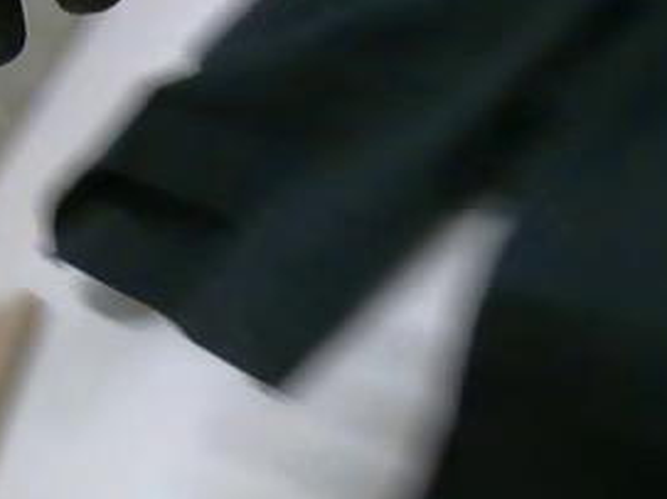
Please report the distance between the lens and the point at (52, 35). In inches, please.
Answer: Approx. 30.6in.
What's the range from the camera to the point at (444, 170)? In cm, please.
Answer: Approx. 34.7cm.
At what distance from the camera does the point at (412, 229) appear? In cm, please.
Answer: Approx. 34.6cm.
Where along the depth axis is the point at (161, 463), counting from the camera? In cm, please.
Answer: Approx. 35.4cm.
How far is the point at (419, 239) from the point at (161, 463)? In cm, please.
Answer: Approx. 12.6cm.
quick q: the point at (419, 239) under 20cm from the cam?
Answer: No.
